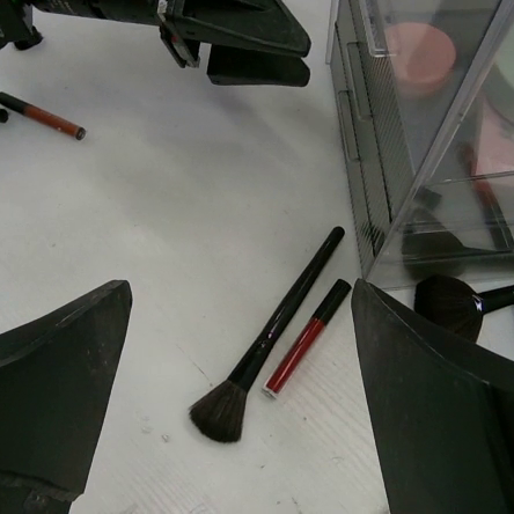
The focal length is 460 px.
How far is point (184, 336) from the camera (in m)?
0.355
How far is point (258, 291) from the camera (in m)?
0.367
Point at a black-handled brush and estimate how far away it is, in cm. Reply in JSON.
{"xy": [277, 335], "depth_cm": 34.5}
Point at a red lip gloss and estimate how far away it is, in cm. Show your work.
Location: (308, 337)
Endpoints: (269, 392), (345, 282)
Apparent span = sqrt((345 - 269)^2 + (392 - 282)^2) = 134 px
Actual span: about 10.2 cm
Distance from the camera = focal length * actual span / apparent span = 460 * 10.2 / 134 = 35.0 cm
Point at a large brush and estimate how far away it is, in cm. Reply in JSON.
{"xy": [468, 300], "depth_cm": 34.2}
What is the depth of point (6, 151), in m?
0.439
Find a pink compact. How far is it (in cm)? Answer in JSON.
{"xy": [421, 51], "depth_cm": 26.8}
